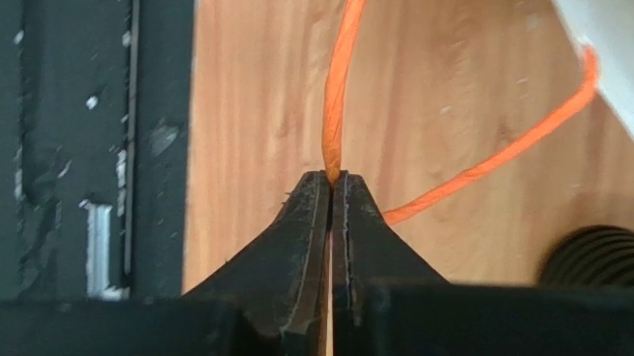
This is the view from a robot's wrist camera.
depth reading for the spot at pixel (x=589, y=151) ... 41.6 cm
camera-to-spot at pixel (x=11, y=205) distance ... 38.6 cm
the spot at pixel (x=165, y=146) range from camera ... 40.1 cm
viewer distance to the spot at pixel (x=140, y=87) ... 38.9 cm
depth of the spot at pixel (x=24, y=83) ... 37.0 cm
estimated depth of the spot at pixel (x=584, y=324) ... 3.4 cm
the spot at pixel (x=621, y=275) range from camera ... 35.8 cm
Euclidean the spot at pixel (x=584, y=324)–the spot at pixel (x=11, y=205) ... 40.6 cm
